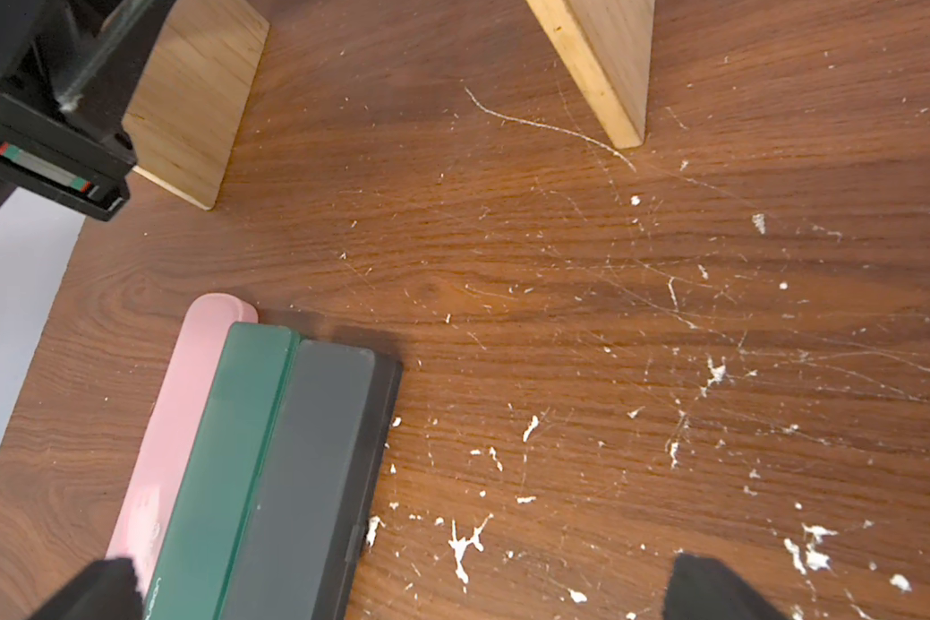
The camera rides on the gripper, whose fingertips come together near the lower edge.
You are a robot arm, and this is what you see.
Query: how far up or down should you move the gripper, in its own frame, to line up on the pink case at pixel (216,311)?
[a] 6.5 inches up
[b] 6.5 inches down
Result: [b]
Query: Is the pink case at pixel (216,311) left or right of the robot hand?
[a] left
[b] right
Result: [a]
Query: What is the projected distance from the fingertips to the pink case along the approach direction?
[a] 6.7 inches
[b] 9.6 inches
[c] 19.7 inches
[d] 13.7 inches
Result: [d]
